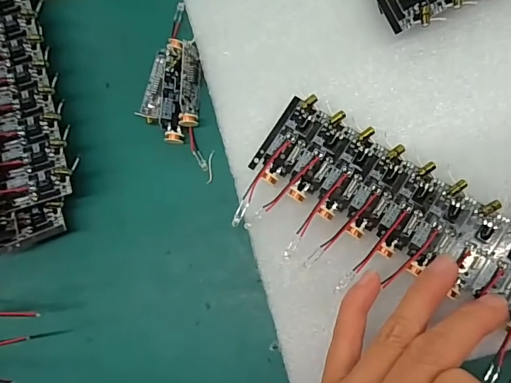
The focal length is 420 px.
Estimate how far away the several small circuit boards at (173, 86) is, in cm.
22.3
